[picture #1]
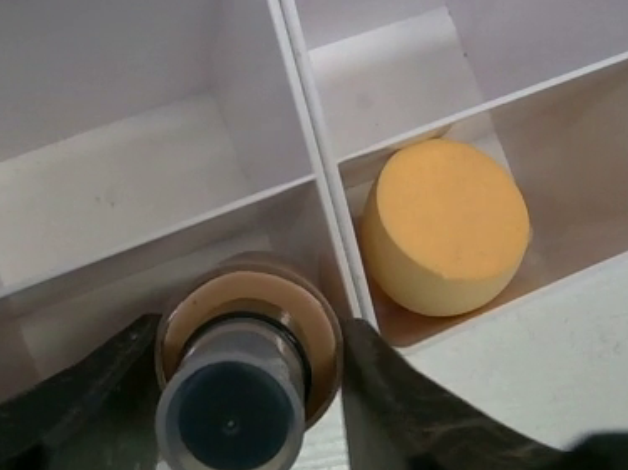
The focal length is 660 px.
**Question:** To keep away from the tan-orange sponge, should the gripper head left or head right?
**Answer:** Left.

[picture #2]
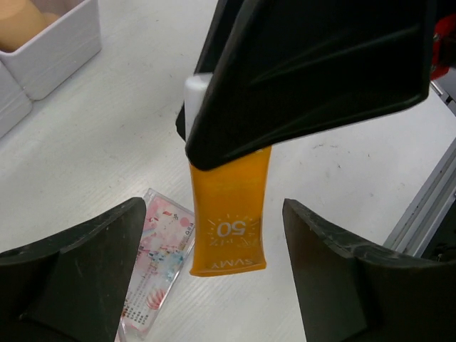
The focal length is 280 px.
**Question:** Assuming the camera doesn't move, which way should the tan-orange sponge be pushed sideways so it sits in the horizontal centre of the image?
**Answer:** Right.

